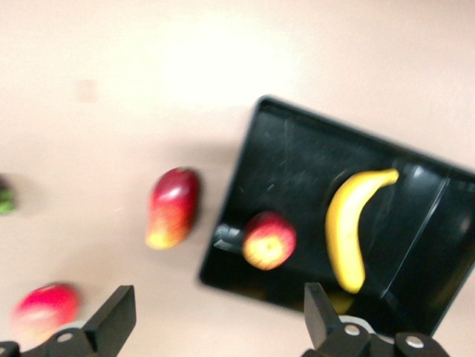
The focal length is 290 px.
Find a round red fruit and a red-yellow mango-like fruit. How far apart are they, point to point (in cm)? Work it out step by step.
Round red fruit: pixel (41, 312), depth ≈ 41.1 cm
Red-yellow mango-like fruit: pixel (173, 207), depth ≈ 37.3 cm
Gap across the image ≈ 25.3 cm
Depth gap = 41.1 - 37.3 = 3.8 cm
Distance = √(gap across the image² + depth gap²) = √(25.3² + 3.8²) = 25.6 cm
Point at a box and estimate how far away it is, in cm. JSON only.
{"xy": [282, 156], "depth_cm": 41.0}
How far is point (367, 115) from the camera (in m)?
0.40
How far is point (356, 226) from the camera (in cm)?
40.2
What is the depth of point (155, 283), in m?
0.47
